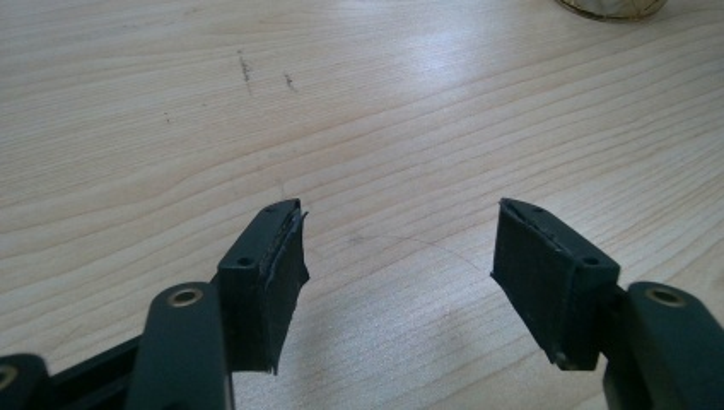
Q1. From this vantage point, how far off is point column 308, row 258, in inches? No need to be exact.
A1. 6 inches

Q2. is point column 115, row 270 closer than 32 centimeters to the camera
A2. yes

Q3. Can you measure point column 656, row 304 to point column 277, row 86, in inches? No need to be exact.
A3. 7 inches

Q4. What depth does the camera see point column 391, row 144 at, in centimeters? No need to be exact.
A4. 17 centimeters

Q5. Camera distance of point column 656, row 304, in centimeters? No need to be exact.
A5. 6 centimeters

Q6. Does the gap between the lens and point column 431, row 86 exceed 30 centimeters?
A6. no

